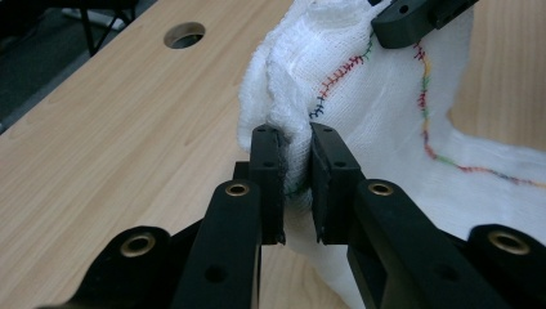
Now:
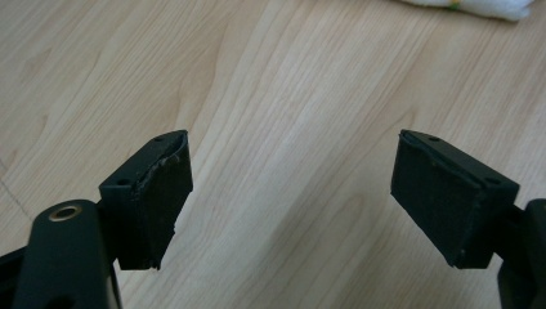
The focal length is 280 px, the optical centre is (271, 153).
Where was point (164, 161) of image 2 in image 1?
on the gripper
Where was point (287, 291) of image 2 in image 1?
out of view
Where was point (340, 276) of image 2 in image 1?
out of view
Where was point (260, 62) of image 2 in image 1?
out of view
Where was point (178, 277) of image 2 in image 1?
out of view
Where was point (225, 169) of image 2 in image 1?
out of view
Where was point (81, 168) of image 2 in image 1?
out of view
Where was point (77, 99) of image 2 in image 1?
out of view
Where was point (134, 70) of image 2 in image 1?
out of view
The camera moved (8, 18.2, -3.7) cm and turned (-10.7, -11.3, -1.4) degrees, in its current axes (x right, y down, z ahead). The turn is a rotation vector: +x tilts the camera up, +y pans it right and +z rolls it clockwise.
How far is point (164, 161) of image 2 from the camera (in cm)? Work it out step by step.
Match in image 1: it moves with the camera, so can't triangulate
Depth ≈ 8.1 cm
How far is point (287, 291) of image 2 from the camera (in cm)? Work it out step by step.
Match in image 1: out of view, so can't triangulate
Depth ≈ 12.1 cm
